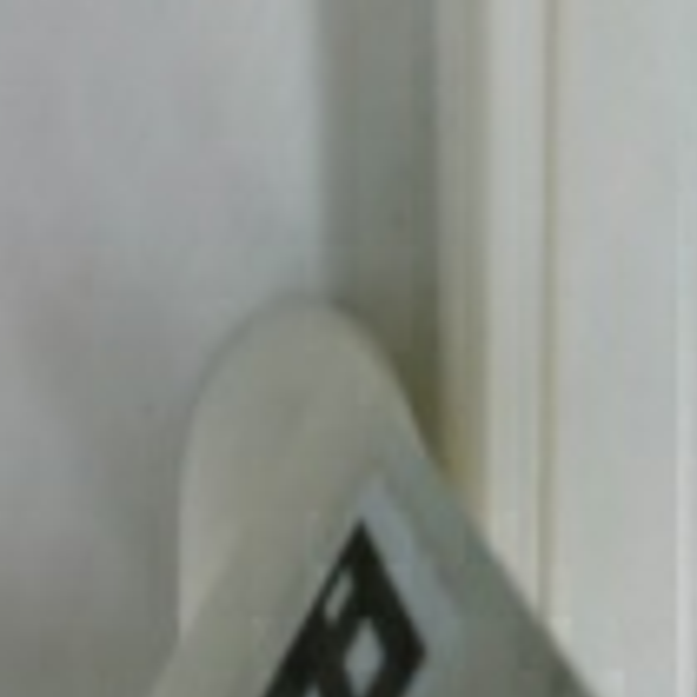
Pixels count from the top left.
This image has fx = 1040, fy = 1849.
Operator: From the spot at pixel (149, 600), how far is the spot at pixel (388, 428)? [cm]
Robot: 4.4 cm
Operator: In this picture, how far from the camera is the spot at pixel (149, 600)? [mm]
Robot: 140 mm
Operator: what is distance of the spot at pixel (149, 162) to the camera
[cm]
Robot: 13.1 cm
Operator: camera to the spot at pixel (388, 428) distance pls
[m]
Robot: 0.110 m
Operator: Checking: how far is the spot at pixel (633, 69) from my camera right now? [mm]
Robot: 111 mm
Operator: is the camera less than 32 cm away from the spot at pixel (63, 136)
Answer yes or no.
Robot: yes
